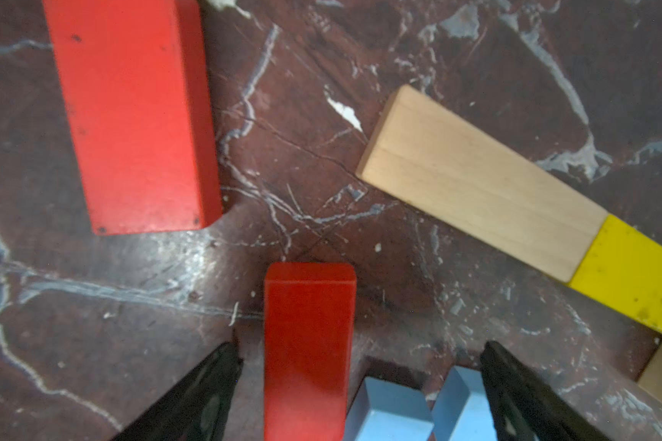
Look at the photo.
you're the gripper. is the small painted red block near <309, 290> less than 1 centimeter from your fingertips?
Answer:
no
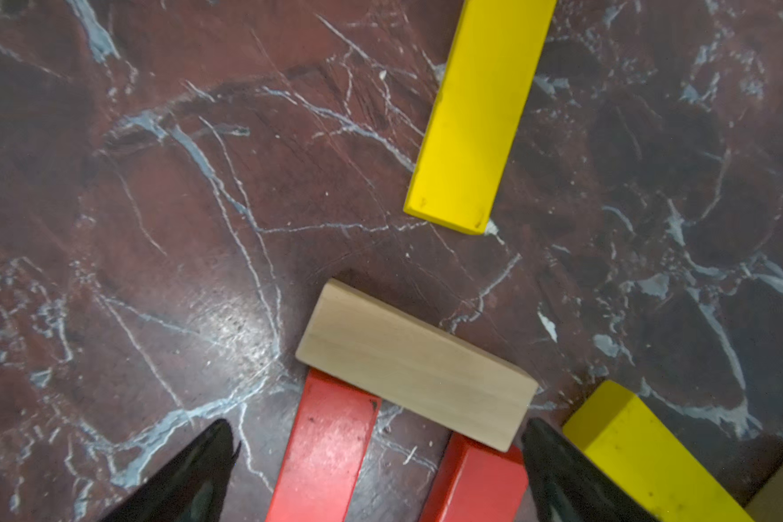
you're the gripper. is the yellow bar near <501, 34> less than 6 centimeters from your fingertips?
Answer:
no
